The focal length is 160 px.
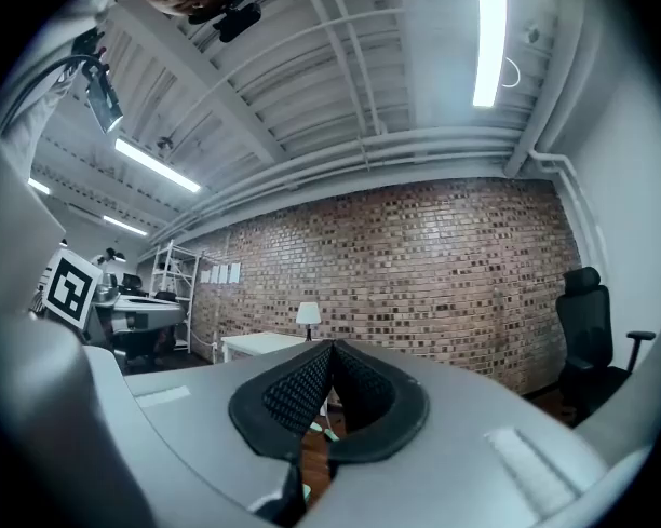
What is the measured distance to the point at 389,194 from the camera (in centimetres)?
166.5

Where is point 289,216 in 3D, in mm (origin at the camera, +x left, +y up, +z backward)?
(541, 632, -2089)

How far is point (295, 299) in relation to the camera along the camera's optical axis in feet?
5.715

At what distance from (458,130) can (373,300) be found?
1844mm

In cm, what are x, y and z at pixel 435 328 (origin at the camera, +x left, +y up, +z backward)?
(-89.5, -55.9, -120.2)

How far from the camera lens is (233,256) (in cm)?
230.5

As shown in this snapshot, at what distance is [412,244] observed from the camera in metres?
1.451

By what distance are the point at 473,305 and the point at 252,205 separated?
316.5cm

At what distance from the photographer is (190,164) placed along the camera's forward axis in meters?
1.846

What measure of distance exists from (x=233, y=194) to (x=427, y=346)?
3261 mm

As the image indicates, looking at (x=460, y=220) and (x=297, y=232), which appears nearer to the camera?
(x=460, y=220)

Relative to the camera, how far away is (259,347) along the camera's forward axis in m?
1.129

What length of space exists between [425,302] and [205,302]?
310.0 centimetres

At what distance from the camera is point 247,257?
2.177 meters

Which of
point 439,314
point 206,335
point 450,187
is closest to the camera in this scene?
point 439,314

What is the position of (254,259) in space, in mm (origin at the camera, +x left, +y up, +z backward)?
(1043, 56, -2119)

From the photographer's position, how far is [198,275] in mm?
2595

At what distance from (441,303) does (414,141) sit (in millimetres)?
1685

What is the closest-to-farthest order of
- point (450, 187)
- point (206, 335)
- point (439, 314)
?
point (439, 314) → point (450, 187) → point (206, 335)

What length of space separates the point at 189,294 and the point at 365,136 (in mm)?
3790

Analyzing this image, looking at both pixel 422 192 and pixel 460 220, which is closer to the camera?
pixel 460 220

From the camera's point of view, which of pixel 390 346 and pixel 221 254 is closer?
pixel 390 346

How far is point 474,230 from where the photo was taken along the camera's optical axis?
125.2 cm
